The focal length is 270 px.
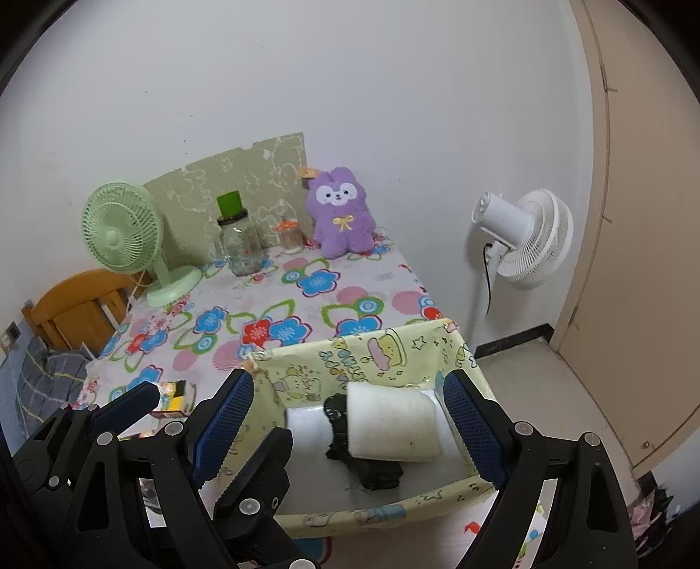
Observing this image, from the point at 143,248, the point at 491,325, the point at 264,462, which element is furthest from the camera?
the point at 491,325

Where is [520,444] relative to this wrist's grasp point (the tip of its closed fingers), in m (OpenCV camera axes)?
(0.051, 0.007, -0.069)

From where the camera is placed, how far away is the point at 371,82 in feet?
1.635

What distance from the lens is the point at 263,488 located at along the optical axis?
7.4 centimetres

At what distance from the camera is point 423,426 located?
209 millimetres

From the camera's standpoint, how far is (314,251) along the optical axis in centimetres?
63.0

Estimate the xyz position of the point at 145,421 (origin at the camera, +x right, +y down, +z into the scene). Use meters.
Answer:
(-0.295, 0.176, 0.281)

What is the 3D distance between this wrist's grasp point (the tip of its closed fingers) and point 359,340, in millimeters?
107

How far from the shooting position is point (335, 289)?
483 millimetres

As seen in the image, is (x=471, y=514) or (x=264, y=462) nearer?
(x=264, y=462)

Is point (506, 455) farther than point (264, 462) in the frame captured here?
No

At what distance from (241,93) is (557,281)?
1.319 m

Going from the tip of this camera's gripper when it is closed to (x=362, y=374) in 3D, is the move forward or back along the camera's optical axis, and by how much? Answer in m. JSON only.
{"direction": "forward", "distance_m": 0.125}

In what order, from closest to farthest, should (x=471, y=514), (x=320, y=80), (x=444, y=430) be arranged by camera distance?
1. (x=471, y=514)
2. (x=444, y=430)
3. (x=320, y=80)

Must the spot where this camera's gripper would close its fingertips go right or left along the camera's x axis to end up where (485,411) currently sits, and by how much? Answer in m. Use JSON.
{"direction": "right", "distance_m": 0.047}

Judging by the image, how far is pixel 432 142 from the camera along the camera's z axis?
0.601m

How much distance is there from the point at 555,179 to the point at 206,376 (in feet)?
3.739

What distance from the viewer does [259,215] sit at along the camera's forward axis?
655mm

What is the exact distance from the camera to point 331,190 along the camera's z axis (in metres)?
0.573

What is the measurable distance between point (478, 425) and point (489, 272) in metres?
0.693

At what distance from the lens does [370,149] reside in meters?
0.601

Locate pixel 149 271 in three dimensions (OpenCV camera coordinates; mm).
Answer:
(-613, -88, 668)

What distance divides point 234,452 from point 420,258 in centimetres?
74.4

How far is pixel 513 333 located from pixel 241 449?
1.257 m

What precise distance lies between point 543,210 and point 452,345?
0.567 metres

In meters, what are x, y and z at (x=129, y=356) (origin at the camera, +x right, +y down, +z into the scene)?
(-0.440, 0.114, 0.402)
